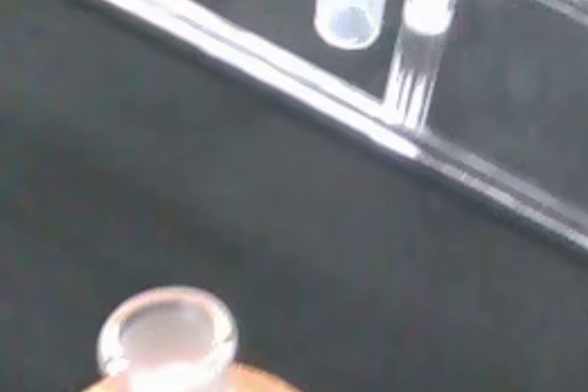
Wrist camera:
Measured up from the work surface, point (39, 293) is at 0 inches.
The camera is 13 inches above the work surface.
